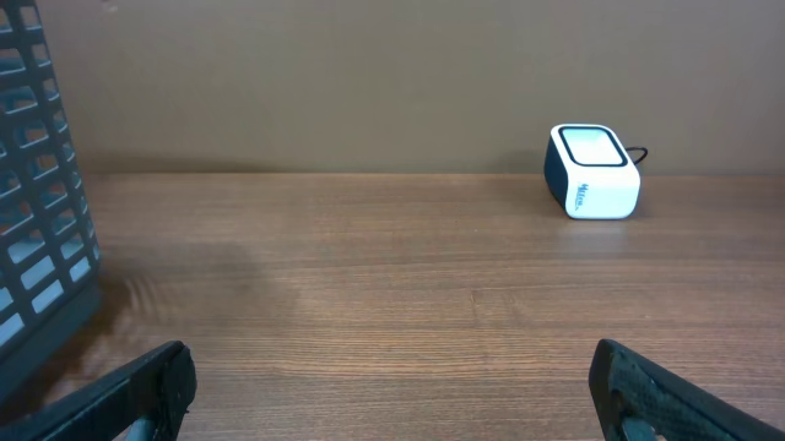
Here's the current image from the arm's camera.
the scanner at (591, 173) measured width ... 11.7 centimetres
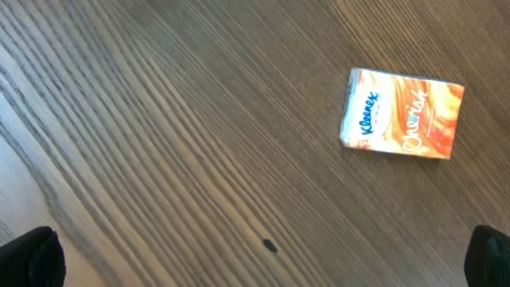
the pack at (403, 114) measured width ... 5.0 centimetres
